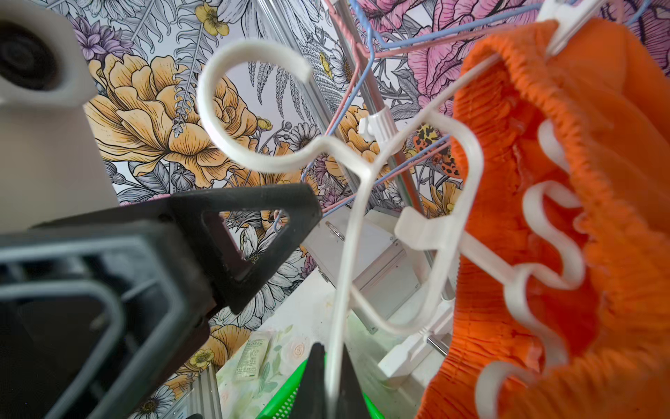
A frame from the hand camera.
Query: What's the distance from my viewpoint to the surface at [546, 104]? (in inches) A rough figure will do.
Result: Approx. 4in
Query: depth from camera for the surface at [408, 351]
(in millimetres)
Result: Approx. 430mm
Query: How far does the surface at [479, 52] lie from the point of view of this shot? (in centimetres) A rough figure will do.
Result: Approx. 11cm
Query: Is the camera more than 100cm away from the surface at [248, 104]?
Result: No
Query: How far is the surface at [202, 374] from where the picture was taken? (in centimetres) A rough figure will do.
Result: Approx. 72cm
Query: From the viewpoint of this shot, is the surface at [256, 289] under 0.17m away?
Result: Yes
